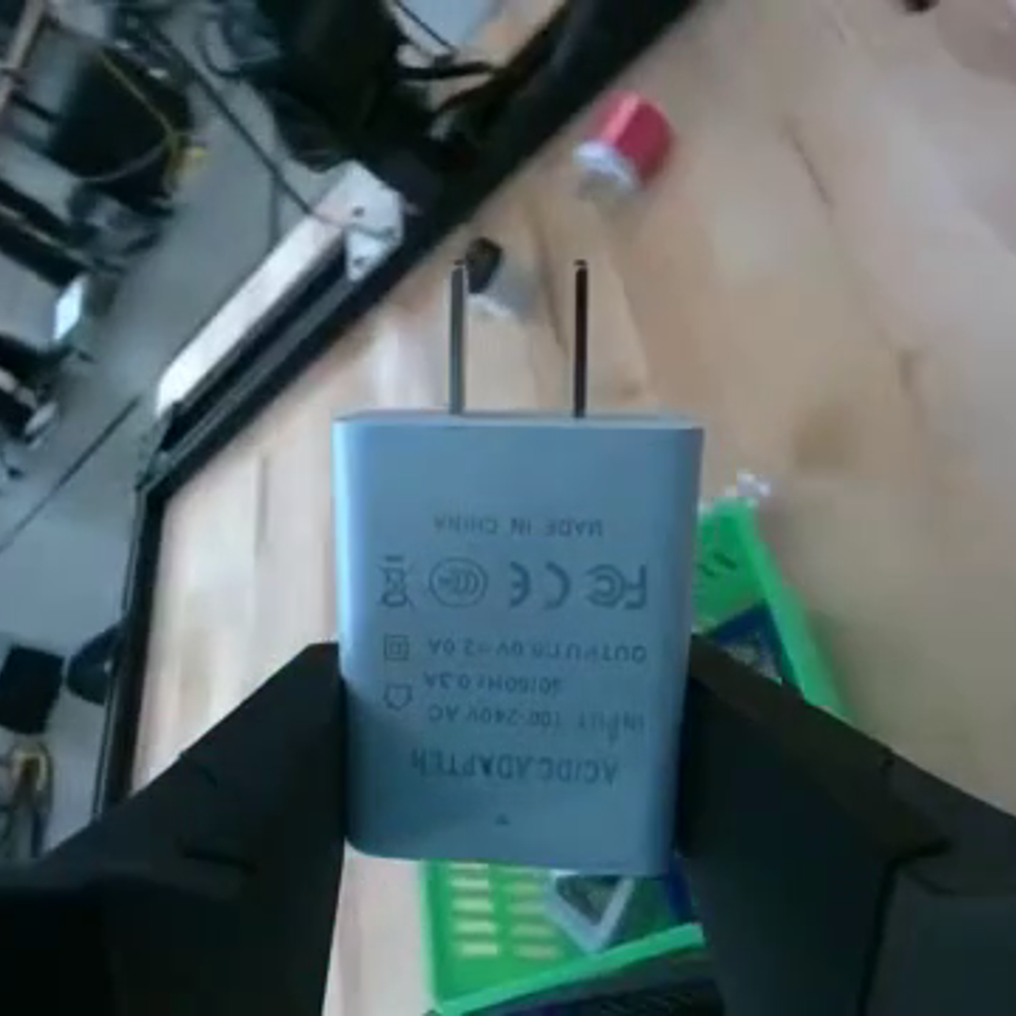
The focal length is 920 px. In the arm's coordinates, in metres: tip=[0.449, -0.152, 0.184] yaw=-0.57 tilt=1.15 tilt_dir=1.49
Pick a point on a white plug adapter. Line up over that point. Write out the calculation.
White plug adapter: pixel (512, 565)
Spot straight below the gripper: (513, 676)
Gap right in the picture: about 0.016 m
Gap up in the picture: about 0.002 m
Picture right, in the arm's axes = (cos(yaw), sin(yaw)) = (cos(-0.57), sin(-0.57)) = (0.842, -0.540)
Picture up, in the arm's axes = (-sin(yaw), cos(yaw)) = (0.540, 0.842)
Move = gap right * picture right + gap up * picture up = 0.016 * (0.842, -0.540) + 0.002 * (0.540, 0.842) = (0.015, -0.007) m
New position = tip + move = (0.449, -0.152) + (0.015, -0.007) = (0.464, -0.159) m
Length of the move = sqrt(0.015^2 + (-0.007)^2) = 0.017 m
Lined up to begin with (within 0.02 m)? 0.017 < 0.02, so yes
